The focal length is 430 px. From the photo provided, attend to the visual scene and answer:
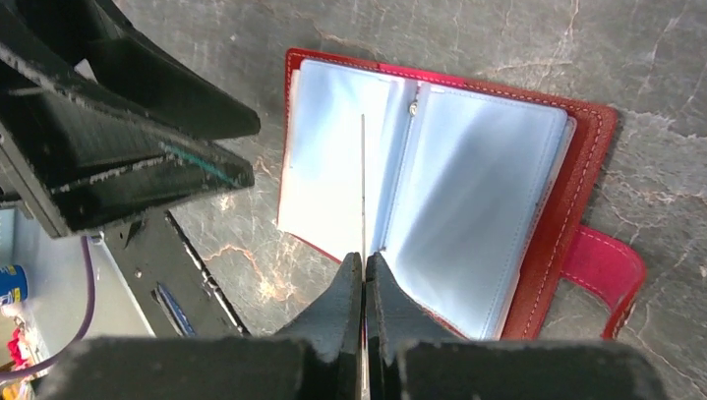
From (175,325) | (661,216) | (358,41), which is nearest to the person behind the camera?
(661,216)

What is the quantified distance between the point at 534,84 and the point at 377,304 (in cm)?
11.1

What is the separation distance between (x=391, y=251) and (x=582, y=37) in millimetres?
116

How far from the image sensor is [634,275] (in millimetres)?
139

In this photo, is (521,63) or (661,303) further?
(521,63)

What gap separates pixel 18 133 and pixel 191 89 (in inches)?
3.51

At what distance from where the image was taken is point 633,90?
138 mm

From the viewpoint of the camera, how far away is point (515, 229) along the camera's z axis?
6.06 inches

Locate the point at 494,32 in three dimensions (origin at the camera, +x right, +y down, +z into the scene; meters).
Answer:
(0.055, -0.065, 0.166)

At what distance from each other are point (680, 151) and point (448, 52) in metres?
0.09

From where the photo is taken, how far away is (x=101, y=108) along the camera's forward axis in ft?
0.54

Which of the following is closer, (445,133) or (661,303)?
(661,303)

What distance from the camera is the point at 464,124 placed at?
0.17 m

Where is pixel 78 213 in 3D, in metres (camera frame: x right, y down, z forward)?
(-0.117, 0.006, 0.184)

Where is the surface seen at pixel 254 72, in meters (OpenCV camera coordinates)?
(-0.061, -0.078, 0.265)

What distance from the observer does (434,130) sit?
177mm

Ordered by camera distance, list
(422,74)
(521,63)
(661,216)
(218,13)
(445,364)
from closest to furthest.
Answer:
(445,364) → (661,216) → (521,63) → (422,74) → (218,13)

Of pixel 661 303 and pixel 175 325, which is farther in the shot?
pixel 175 325

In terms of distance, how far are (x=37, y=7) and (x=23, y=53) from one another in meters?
0.06

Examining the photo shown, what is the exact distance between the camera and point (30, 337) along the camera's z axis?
2.383ft

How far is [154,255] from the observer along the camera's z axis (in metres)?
0.38

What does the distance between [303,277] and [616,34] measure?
0.642 ft

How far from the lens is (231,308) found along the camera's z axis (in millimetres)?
314
